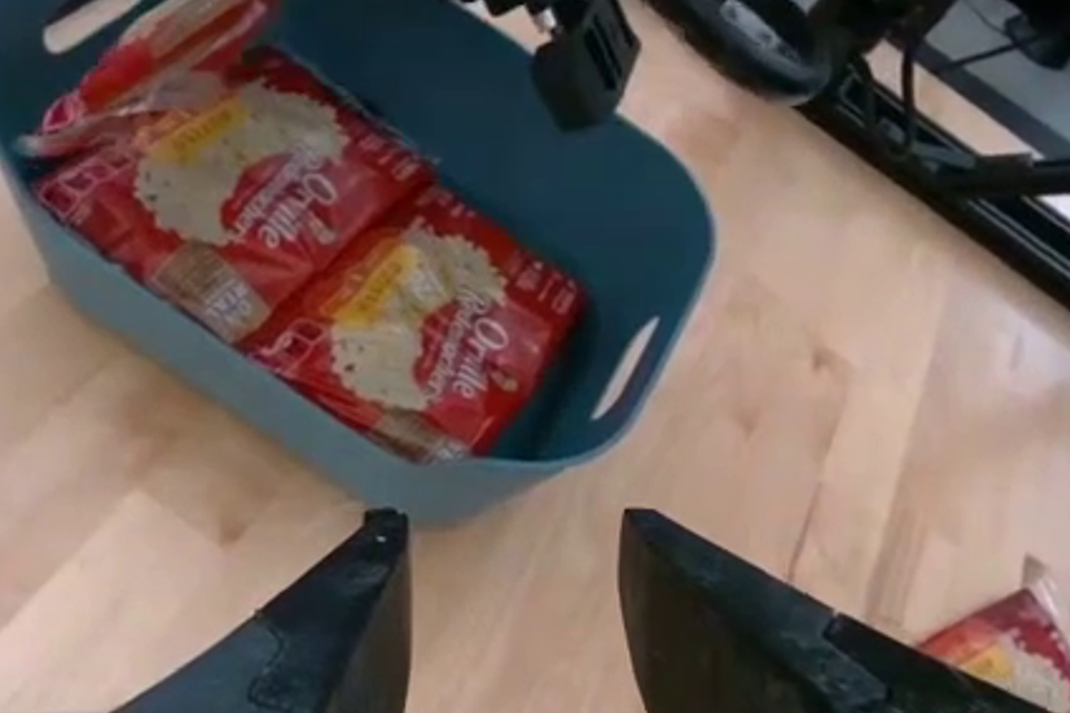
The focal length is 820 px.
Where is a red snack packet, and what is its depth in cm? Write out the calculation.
Location: (419, 336)
Edges: (335, 262), (525, 399)
Apparent size = sqrt((525 - 335)**2 + (399 - 262)**2) = 234 px
True size ~ 10.2 cm
Distance = focal length * true size / apparent size = 820 * 10.2 / 234 = 35.7 cm
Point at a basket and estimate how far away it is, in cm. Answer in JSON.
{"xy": [590, 192], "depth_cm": 37.9}
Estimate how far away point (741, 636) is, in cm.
7.0
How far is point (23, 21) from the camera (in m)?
0.297
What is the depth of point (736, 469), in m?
0.447
